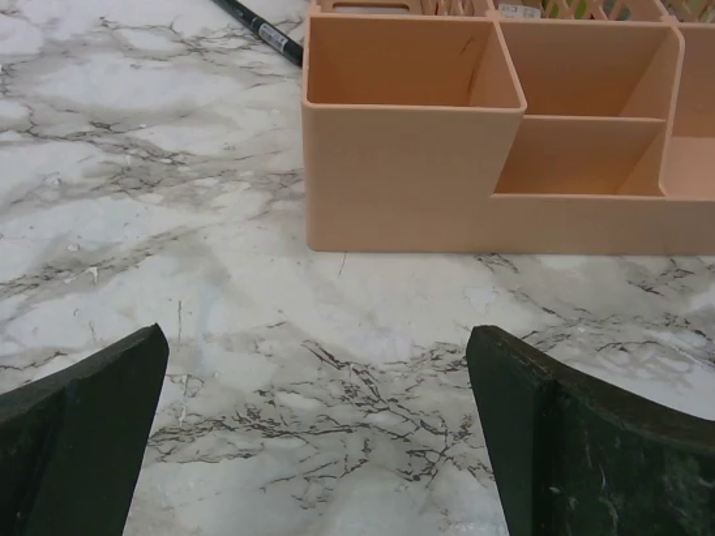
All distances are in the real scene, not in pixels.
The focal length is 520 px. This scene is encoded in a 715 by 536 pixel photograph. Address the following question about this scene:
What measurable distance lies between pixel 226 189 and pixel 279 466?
15.1cm

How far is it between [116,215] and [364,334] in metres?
0.14

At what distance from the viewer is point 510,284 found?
254 millimetres

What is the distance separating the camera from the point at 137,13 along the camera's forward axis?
14.81 inches

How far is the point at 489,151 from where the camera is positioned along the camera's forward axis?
20.8 centimetres

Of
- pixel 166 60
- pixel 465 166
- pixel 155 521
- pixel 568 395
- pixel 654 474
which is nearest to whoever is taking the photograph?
pixel 654 474

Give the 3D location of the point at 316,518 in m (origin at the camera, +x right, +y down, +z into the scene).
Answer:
(-0.015, 0.092, 0.187)

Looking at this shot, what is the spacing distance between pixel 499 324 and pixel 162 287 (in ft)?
0.52

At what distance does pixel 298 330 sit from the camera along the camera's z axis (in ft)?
0.76

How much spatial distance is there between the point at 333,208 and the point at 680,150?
19.3cm

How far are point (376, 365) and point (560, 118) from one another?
137 millimetres

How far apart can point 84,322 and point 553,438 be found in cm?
20.7

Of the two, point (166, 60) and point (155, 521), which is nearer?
point (155, 521)

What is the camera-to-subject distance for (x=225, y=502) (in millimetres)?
188

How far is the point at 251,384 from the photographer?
0.22 m

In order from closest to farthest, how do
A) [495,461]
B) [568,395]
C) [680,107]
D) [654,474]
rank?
1. [654,474]
2. [568,395]
3. [495,461]
4. [680,107]

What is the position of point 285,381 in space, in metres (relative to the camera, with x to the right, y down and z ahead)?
(-0.031, 0.048, 0.217)

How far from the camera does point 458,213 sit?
0.24 metres

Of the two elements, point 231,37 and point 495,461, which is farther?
point 231,37

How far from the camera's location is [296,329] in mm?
232

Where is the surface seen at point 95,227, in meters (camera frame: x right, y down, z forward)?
(-0.134, -0.021, 0.258)

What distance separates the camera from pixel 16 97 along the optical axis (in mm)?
313
